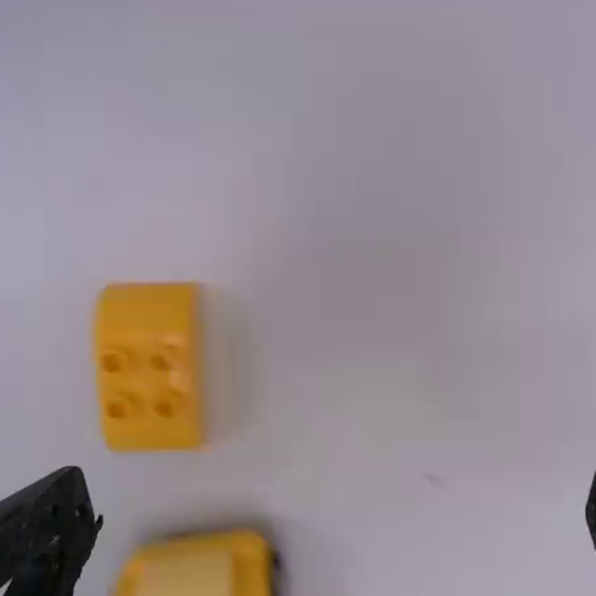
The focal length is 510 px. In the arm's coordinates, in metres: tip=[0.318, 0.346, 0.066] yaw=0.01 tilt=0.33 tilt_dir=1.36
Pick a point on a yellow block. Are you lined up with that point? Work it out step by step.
Yellow block: pixel (219, 573)
Where the gripper would land: (321, 363)
Error right in the picture ~ -0.038 m
Error up in the picture ~ -0.066 m
Picture right, in the arm's axes = (cos(yaw), sin(yaw)) = (cos(0.01), sin(0.01)) = (1.000, 0.010)
Picture up, in the arm's axes = (-sin(yaw), cos(yaw)) = (-0.010, 1.000)
Move = error right * picture right + error up * picture up = -0.038 * (1.000, 0.010) + (-0.066) * (-0.010, 1.000) = (-0.037, -0.066) m
Target = tip + move = (0.318, 0.346) + (-0.037, -0.066) = (0.281, 0.280) m
Length of the move = sqrt((-0.037)**2 + (-0.066)**2) = 0.076 m
Lined up (within 0.02 m)? 0.076 >= 0.02, so no
